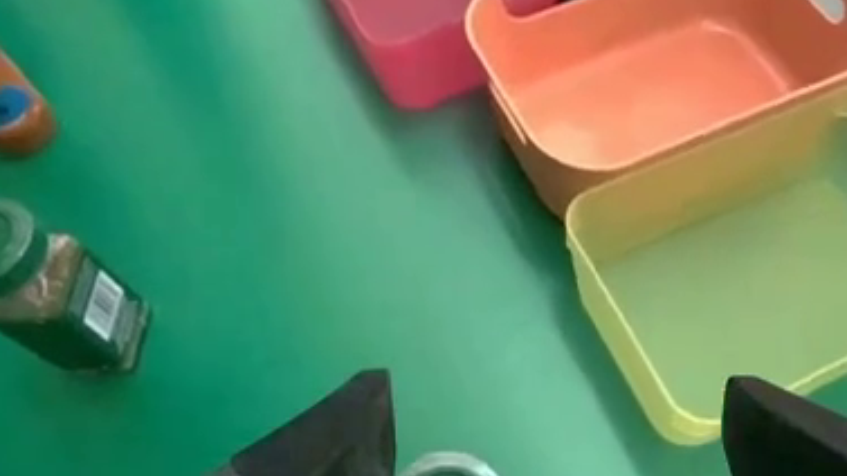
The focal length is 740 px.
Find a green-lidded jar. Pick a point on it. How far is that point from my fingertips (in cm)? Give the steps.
Where the fingertips would meet: at (567, 404), depth ≈ 10.9 cm
Green-lidded jar: at (46, 295), depth ≈ 32.8 cm
Ahead = object depth - fingertip depth = 32.8 - 10.9 = 21.9 cm
Right of the fingertips ≈ -21.3 cm
Down from the fingertips ≈ -1.1 cm
Total distance = √(ahead² + right² + down²) = √(21.9² + (-21.3)² + (-1.1)²) = 30.6 cm
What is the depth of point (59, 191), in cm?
45.8
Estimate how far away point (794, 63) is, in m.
0.45
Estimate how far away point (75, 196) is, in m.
0.46
